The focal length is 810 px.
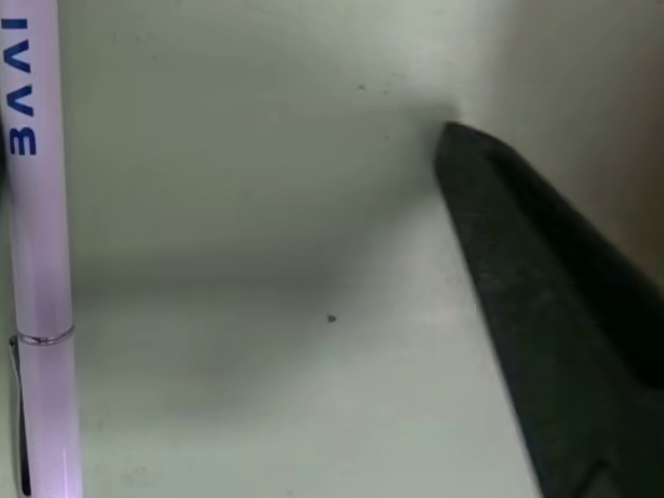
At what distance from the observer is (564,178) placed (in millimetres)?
139

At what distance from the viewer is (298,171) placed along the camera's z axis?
0.130 m

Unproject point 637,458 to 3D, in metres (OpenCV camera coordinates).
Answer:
(0.027, 0.019, 0.082)

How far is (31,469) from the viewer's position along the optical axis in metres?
0.136

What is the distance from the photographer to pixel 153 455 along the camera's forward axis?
5.67 inches

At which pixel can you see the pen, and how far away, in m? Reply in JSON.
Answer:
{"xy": [33, 136], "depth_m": 0.113}

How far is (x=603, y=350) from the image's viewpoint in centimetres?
8.9

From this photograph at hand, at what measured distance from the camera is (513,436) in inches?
6.11

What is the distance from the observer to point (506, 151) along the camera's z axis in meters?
0.116

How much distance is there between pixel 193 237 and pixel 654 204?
75 mm

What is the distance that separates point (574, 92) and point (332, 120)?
0.038 m

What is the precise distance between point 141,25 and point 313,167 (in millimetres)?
35

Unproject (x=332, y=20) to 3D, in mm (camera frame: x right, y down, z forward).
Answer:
(0, -35, 122)

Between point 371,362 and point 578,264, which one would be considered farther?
point 371,362

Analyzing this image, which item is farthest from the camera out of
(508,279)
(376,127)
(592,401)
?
(376,127)

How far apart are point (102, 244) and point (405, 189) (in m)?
0.050

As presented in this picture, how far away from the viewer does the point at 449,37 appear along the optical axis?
0.127 metres

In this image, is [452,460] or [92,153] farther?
[452,460]
